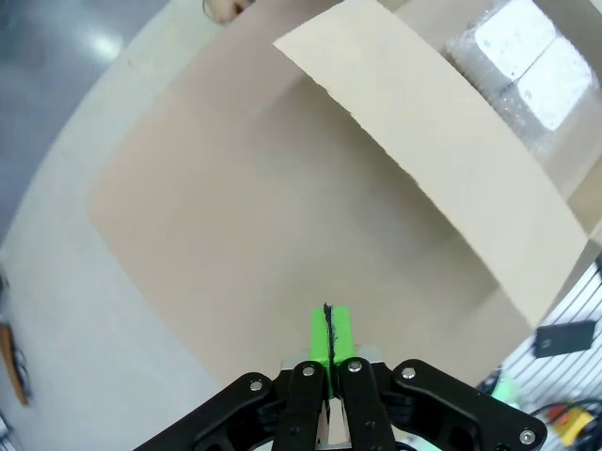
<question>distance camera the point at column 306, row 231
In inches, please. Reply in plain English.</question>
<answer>It's about 16.4 inches away.</answer>
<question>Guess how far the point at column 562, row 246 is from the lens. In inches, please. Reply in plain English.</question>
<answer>Maybe 10.0 inches.</answer>
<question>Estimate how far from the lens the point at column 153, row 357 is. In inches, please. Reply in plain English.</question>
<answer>Depth: 56.8 inches.</answer>
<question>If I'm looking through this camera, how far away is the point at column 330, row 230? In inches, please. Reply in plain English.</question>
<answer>Looks like 16.2 inches.</answer>
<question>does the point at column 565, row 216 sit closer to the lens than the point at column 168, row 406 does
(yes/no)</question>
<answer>yes</answer>
